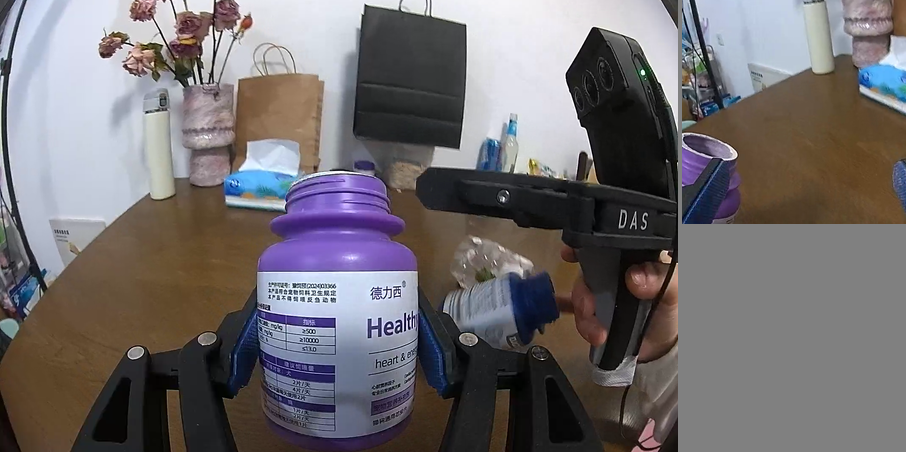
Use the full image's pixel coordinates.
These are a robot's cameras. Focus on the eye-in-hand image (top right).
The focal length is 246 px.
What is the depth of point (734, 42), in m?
1.462
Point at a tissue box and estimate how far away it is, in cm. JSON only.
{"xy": [898, 85], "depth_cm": 40.8}
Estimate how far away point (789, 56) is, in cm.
107.5
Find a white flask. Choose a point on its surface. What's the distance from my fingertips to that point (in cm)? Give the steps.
Where the fingertips would meet: at (813, 160), depth: about 12.9 cm
White flask: at (818, 29), depth: about 60.0 cm
Ahead = object depth - fingertip depth = 60.0 - 12.9 = 47.1 cm
Right of the fingertips: about 1.7 cm
Down from the fingertips: about -19.5 cm
Straight-line distance = sqrt(ahead^2 + right^2 + down^2) = sqrt(47.1^2 + 1.7^2 + (-19.5)^2) = 51.0 cm
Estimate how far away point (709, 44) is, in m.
1.842
